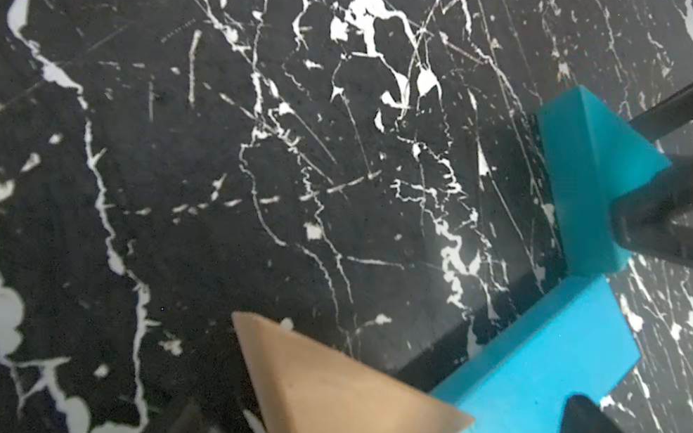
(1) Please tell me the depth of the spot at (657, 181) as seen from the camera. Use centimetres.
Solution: Close to 12.6 centimetres.
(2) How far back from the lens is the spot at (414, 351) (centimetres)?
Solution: Depth: 14.2 centimetres.
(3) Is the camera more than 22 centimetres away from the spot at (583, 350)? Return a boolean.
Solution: False
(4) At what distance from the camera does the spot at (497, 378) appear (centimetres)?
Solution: 13.1 centimetres from the camera.
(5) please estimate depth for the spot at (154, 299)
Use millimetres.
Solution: That's 120 millimetres.
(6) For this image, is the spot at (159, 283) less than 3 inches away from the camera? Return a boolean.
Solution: False
